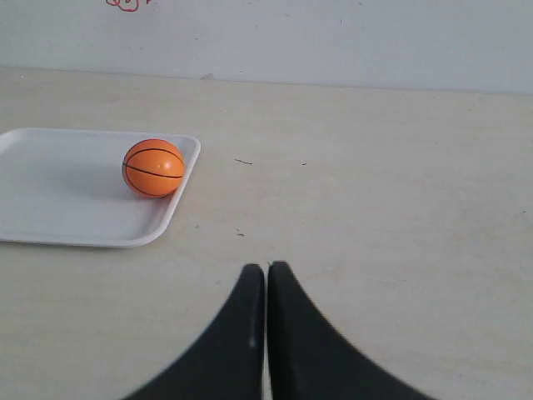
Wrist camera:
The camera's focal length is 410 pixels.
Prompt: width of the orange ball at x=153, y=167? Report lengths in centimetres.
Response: About 5.8 centimetres

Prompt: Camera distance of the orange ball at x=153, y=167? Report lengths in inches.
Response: About 15.4 inches

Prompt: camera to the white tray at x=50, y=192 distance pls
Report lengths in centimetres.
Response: About 43.9 centimetres

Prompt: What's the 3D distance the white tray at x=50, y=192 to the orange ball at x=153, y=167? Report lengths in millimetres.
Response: About 133 millimetres

